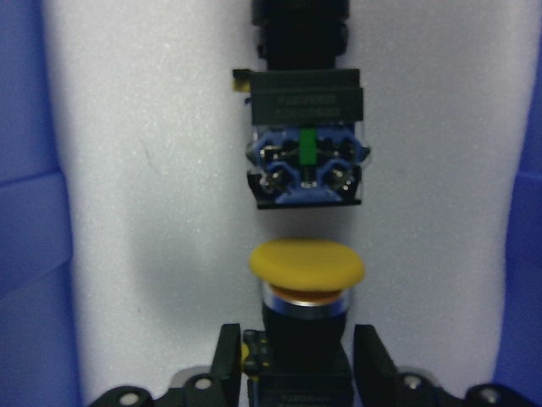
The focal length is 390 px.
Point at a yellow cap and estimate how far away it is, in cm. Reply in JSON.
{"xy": [301, 264], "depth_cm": 12.7}
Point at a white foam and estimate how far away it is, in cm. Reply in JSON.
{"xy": [153, 125], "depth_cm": 14.3}
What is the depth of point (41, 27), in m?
0.133
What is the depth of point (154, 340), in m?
0.159
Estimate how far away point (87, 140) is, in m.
0.142
